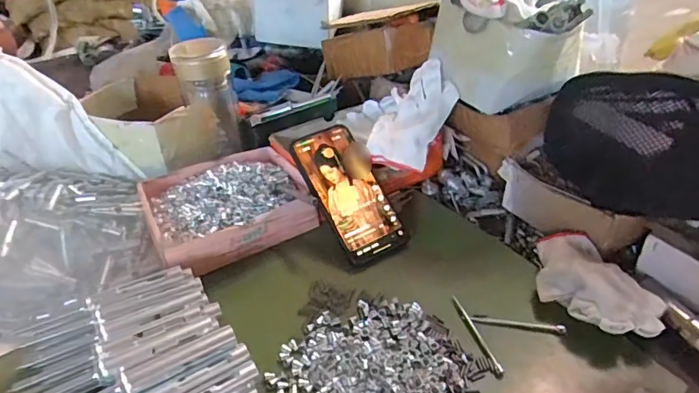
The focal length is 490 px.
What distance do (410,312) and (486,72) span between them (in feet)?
0.902

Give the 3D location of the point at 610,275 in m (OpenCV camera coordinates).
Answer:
(0.231, 0.069, 0.434)

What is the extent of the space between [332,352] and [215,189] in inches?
9.44

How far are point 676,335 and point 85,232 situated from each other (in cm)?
58.8

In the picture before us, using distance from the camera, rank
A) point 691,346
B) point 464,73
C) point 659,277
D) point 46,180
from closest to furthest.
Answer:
point 691,346 → point 659,277 → point 464,73 → point 46,180

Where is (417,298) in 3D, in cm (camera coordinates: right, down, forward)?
(6.6, 10.0, 47.8)

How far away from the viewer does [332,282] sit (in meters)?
0.502

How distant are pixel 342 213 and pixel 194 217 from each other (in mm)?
159

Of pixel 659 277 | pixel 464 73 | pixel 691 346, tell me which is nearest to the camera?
pixel 691 346

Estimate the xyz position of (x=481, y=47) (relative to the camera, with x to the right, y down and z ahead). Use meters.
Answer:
(0.144, -0.162, 0.536)

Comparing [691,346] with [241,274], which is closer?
[691,346]

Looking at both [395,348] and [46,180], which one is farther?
[46,180]

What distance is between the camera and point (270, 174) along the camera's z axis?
598 mm

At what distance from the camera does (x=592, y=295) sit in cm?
42.3

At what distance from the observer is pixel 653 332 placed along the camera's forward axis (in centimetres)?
40.4

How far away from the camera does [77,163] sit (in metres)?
0.646

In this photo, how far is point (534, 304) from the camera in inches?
18.10

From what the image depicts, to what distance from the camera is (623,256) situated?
0.515 metres

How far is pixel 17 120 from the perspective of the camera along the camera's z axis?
62.3cm

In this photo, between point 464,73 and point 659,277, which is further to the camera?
point 464,73

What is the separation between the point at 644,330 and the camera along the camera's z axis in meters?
0.406

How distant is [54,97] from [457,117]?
0.513 m

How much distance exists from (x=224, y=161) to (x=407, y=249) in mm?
258
